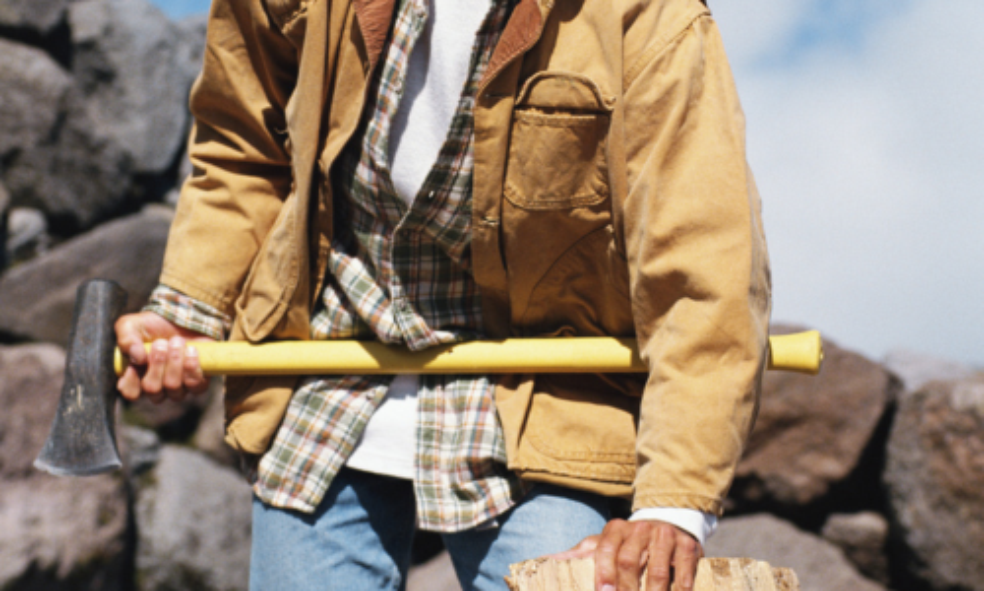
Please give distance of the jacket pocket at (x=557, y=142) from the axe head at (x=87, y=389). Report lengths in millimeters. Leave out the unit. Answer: 601
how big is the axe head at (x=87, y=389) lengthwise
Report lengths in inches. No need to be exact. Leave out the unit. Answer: 9
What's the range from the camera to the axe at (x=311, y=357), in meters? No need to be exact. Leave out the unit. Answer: 1.46
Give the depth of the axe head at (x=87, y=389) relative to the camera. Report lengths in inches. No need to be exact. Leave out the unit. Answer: 59
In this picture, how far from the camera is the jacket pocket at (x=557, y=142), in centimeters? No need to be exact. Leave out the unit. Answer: 133
